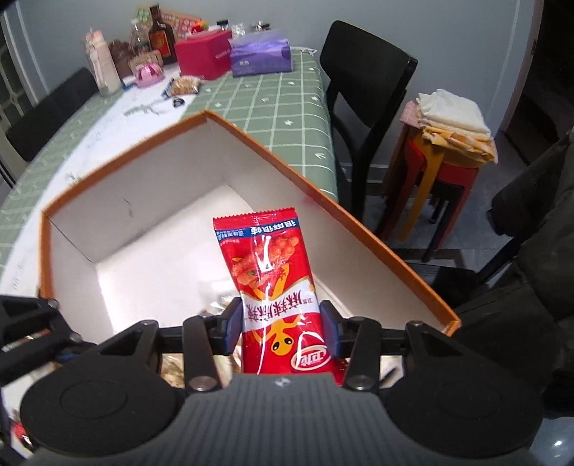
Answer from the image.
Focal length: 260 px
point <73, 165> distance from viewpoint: 43.3 cm
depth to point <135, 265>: 28.2 cm
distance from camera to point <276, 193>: 22.5 cm
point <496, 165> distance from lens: 146.1 cm
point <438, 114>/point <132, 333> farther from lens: point <438, 114>
